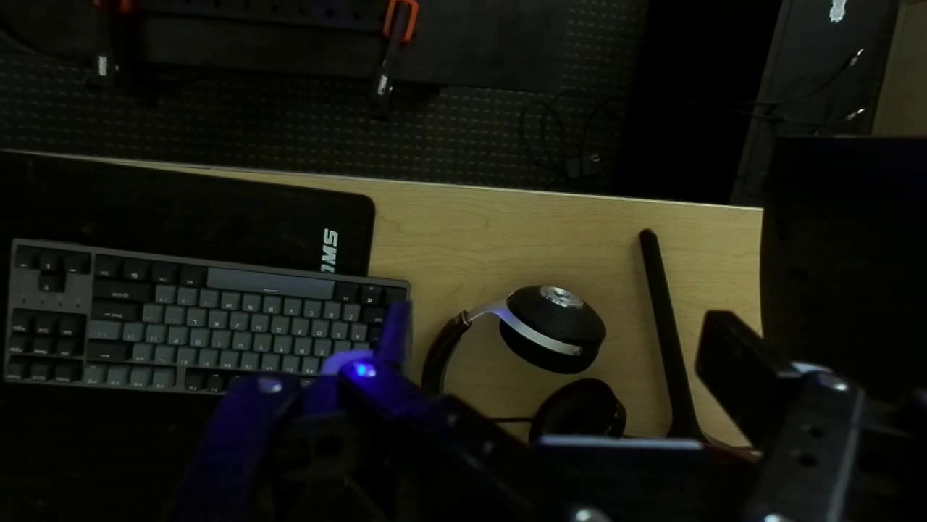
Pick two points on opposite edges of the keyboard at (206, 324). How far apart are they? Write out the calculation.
Real span ≈ 12.8 cm
Edges: (201, 392), (211, 261)
Span in the image = √((211 - 201)² + (392 - 261)²) = 131 px
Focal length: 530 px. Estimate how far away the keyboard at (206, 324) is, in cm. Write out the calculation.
Distance from the camera = focal length × real span / span in the image = 530 × 12.8 / 131 = 51.8 cm
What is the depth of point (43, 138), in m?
1.19
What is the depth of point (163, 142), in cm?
123.2
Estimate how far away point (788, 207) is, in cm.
46.1
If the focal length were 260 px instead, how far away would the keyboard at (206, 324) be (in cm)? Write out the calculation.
Distance from the camera = focal length × real span / span in the image = 260 × 12.8 / 131 = 25.4 cm
